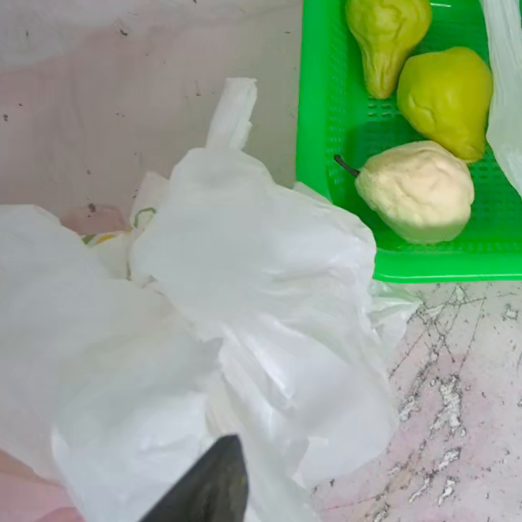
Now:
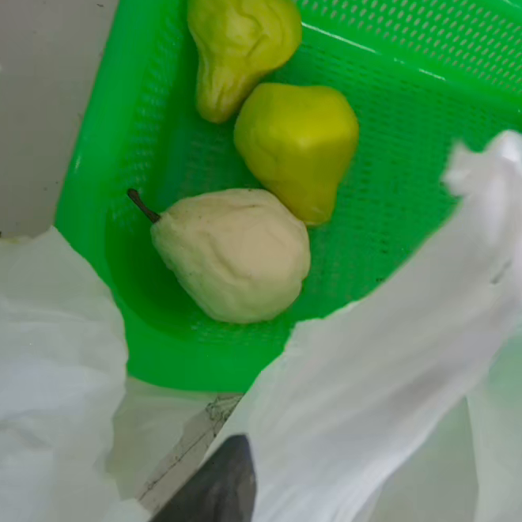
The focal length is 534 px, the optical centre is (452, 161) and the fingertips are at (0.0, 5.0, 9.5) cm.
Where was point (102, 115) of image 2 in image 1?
[309, 101]
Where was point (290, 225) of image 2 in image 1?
[453, 162]
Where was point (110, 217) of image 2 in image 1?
[328, 175]
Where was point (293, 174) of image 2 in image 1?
[448, 122]
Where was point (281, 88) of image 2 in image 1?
[425, 57]
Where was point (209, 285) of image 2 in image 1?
[402, 214]
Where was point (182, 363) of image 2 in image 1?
[400, 263]
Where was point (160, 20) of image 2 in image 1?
[330, 28]
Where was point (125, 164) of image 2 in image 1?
[329, 137]
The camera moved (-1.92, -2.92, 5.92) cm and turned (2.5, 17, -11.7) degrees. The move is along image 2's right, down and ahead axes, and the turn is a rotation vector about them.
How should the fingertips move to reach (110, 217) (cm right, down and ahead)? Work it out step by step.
In image 1: (328, 175)
Lens distortion: small
With the camera's turn undone = (328, 175) rotated by (-2.5, -17, 11.7) degrees = (141, 155)
Disparity in y = 155 − 217 = -62 px
Pixels from centre = 155 − 161 = -6 px
Depth = (focal length × move down − pixels from centre × move ahead) / disparity = (534 × (-2.92) − (-6) × 5.92) / (-62) = (-1559.28 − (-35.52)) / (-62) = -1523.76 / (-62) = 24.6 cm
Right of the camera ≈ -15.8 cm
Down from the camera ≈ 2.4 cm
From the fingertips = (right, down, depth) − fingertips = (-15.8, 2.4, 24.6) − (0.0, 5.0, 9.5) = (-15.8, -2.6, 15.1) cm
Between the fingers? no
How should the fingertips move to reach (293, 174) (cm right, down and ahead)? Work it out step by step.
In image 1: (448, 122)
Lens distortion: small, but non-square pixels can throw off triangulation
Depth by eye ≈ 31.9 cm
Right of the camera = (x − centre x) × depth / focal length = (293 − 452) × 31.9 / 534 = -9.5 cm
Down from the camera = (y − centre y) × depth / focal length = (174 − 161) × 31.9 / 534 = 0.8 cm
From the fingertips = (right, down, depth) − fingertips = (-9.5, 0.8, 31.9) − (0.0, 5.0, 9.5) = (-9.5, -4.2, 22.4) cm
Between the fingers? no
